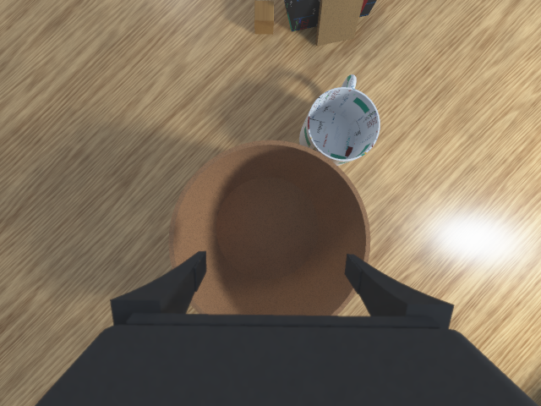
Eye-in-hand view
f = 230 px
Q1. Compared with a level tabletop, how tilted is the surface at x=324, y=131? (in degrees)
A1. 0 deg

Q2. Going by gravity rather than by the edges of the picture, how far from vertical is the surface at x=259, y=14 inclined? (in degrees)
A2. 90 deg

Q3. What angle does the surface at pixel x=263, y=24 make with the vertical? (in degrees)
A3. 1 deg

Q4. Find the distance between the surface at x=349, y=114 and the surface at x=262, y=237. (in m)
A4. 0.207 metres

